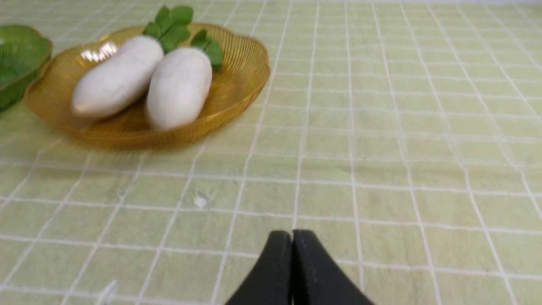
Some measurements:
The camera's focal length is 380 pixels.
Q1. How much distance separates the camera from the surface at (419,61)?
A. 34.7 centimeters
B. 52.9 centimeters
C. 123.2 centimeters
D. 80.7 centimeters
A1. B

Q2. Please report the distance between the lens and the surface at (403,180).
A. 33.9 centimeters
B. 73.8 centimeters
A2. A

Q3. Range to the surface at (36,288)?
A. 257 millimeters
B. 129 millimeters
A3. A

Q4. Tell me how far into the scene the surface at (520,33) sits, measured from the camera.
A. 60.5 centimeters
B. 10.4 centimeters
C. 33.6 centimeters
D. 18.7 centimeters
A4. A

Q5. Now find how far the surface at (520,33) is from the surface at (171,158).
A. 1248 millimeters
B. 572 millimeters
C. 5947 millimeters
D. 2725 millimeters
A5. B

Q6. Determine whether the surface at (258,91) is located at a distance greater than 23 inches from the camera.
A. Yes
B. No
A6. B

